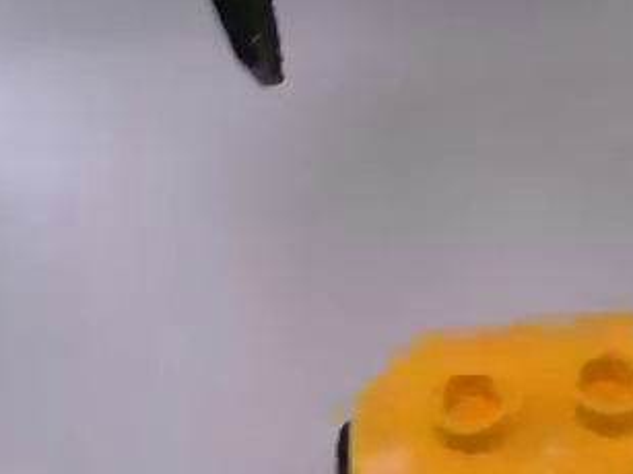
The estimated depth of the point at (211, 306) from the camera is 0.196m.
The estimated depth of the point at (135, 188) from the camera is 0.236m.
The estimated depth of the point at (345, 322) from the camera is 0.184m.
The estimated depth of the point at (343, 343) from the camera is 0.179m.
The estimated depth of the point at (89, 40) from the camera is 0.305m.
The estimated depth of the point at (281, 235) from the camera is 0.209m.
